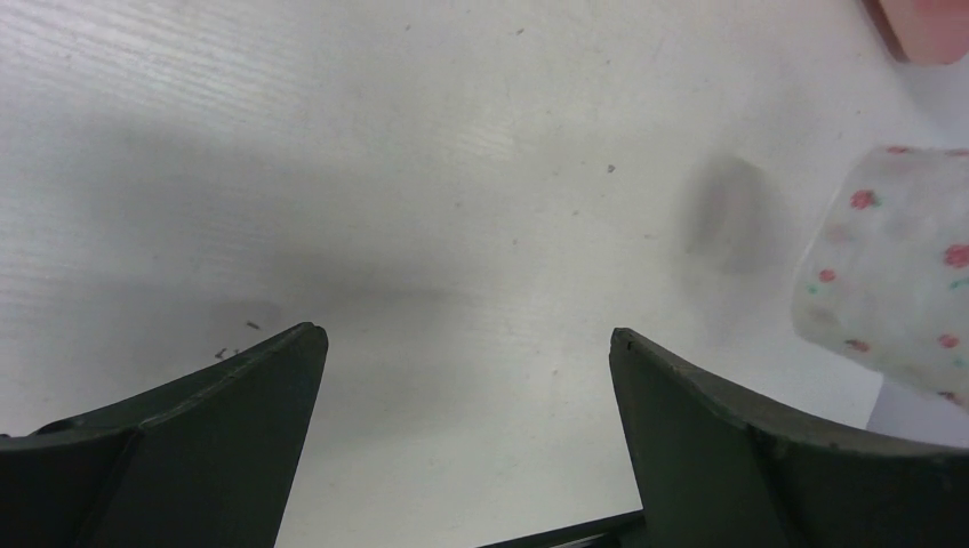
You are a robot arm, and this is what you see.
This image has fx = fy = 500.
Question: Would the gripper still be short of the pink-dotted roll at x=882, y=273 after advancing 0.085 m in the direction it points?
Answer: No.

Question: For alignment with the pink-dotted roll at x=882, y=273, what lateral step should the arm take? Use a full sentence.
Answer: Compared with the fingertips, the pink-dotted roll at x=882, y=273 sits off to the side by 6.9 in to the right.

